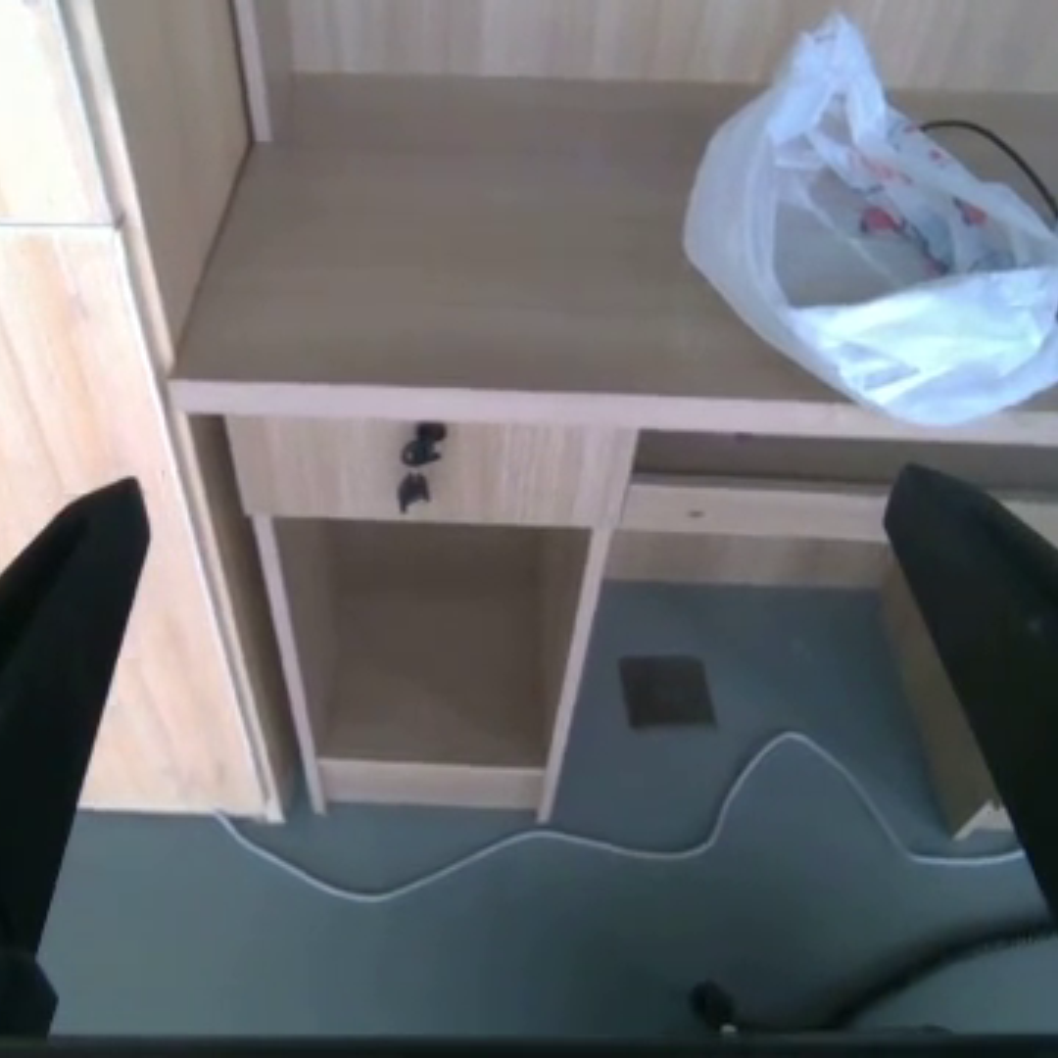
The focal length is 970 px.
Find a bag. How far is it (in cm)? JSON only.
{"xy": [889, 265], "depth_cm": 74.1}
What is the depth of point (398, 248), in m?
0.738
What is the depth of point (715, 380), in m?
0.650
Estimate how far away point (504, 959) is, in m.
1.043
